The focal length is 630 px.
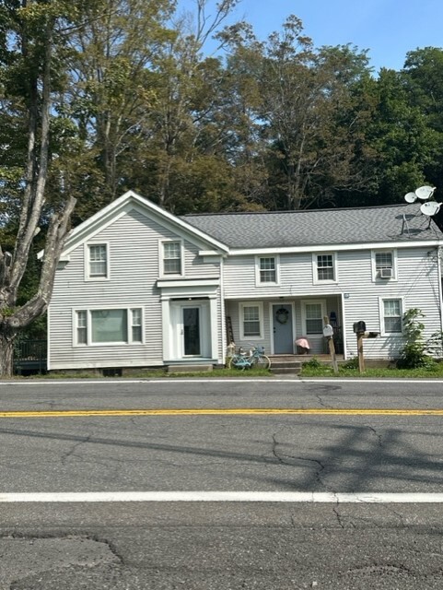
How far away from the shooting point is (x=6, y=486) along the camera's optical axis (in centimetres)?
611

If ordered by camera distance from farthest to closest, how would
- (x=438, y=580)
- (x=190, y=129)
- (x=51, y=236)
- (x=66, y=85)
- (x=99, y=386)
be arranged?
(x=190, y=129) > (x=66, y=85) > (x=51, y=236) > (x=99, y=386) > (x=438, y=580)

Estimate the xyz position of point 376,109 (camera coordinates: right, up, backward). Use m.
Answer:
(11.69, 14.02, -47.25)

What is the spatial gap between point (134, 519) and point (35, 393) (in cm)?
832

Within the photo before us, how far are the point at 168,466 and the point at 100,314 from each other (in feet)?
63.4

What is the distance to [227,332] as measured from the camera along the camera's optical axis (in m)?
26.2

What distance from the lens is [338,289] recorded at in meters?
25.8

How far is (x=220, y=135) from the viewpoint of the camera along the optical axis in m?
42.0

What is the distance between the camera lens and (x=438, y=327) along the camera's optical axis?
83.1 ft

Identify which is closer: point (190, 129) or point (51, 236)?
point (51, 236)

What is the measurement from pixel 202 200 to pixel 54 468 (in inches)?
1270

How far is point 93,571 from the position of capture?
13.7 feet

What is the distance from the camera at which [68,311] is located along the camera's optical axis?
83.9 ft

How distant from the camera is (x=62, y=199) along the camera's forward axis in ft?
112

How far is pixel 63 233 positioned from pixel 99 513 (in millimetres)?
18563

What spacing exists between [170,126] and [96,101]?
9213 millimetres

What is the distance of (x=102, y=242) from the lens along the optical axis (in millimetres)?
25734

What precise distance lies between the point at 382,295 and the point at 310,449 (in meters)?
19.2

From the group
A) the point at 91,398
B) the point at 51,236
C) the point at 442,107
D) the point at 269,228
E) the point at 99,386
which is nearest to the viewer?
the point at 91,398

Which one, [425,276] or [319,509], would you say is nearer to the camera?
[319,509]

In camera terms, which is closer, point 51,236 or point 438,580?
point 438,580

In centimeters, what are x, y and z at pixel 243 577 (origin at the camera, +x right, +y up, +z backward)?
(14, -182, -404)

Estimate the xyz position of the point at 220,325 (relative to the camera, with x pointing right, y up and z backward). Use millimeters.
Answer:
(-37, -1236, -25047)
